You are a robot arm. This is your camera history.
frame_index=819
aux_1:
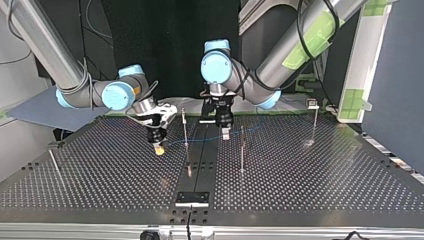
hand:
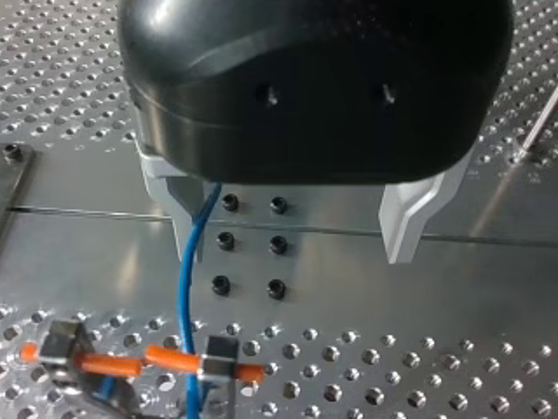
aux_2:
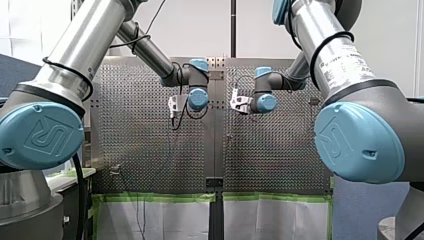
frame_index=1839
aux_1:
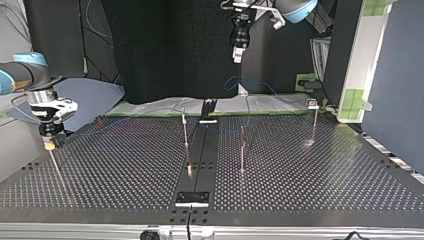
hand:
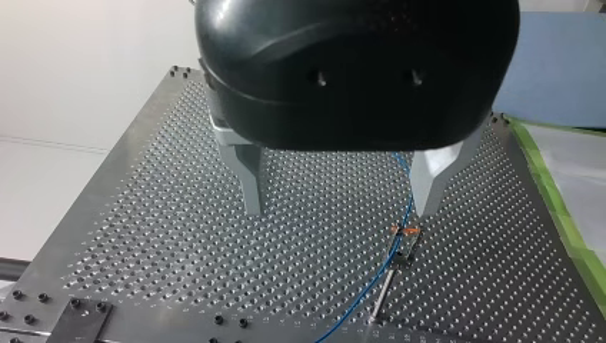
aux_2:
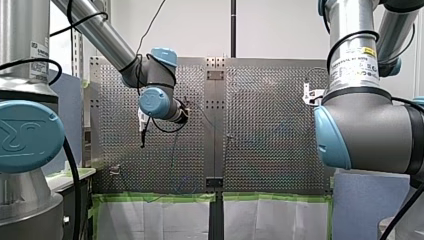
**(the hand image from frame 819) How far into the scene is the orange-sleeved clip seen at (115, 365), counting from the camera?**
About 0.089 metres

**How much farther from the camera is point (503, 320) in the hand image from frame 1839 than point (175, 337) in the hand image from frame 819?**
0.326 metres

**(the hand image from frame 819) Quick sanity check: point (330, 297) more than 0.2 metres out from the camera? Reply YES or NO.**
YES

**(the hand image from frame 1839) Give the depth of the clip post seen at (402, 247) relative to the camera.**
About 0.495 metres

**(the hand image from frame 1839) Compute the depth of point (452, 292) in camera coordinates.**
About 0.618 metres

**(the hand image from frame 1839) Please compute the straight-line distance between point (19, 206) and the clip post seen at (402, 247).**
About 1.537 metres

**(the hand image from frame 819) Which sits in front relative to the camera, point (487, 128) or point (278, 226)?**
Point (278, 226)

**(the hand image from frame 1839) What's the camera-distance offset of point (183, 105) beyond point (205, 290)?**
About 0.351 metres

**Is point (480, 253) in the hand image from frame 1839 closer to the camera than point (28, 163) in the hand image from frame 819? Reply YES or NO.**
NO

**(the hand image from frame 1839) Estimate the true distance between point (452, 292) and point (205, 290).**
About 0.343 metres

